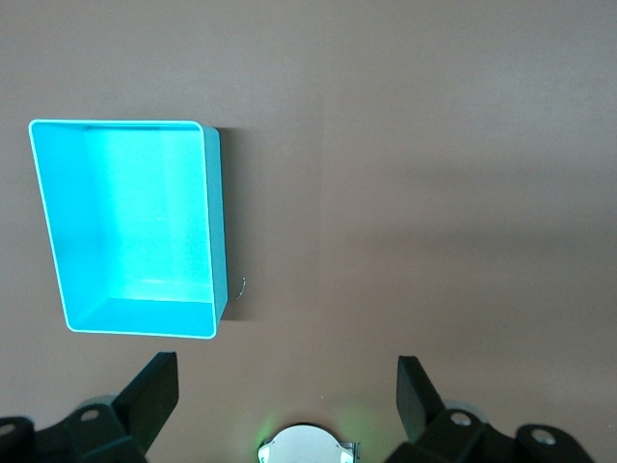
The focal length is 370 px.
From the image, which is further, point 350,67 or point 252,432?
point 252,432

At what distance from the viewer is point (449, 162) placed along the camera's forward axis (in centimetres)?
57.9

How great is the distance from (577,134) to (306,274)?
47.4 centimetres

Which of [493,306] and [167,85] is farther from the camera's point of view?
[493,306]

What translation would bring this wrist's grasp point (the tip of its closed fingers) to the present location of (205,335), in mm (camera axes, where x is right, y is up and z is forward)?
(-154, -92, 414)

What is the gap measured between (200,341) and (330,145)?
0.429m

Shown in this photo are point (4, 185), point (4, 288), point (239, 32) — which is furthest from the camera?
point (4, 288)

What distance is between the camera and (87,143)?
600mm

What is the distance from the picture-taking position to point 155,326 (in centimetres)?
59.5

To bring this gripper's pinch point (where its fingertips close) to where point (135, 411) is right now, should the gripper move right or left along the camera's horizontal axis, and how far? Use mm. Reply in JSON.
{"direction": "left", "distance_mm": 45}

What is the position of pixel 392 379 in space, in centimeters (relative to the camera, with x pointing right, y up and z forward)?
(15.2, -26.9, 69.6)

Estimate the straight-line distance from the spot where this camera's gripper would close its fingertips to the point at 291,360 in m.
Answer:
0.559

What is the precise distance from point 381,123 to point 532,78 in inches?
8.88

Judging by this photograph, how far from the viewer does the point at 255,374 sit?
709 millimetres

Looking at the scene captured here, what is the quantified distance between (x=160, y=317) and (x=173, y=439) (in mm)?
319

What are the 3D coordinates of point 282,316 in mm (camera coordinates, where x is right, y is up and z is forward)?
(-51, -146, 671)

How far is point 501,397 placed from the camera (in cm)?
69.5

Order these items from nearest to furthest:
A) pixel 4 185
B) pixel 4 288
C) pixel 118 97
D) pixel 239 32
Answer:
pixel 239 32 < pixel 118 97 < pixel 4 185 < pixel 4 288

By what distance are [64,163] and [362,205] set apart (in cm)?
46.1

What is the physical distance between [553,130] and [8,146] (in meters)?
0.864

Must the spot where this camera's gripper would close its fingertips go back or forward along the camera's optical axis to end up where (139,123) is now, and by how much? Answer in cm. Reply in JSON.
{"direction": "forward", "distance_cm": 34.2}

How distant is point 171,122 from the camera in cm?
48.9

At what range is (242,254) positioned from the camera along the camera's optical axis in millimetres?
641

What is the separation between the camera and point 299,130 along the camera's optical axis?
57.8 centimetres

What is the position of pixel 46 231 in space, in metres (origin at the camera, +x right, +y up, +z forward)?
(-0.462, 0.008, 0.647)

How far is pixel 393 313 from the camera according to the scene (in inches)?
25.88
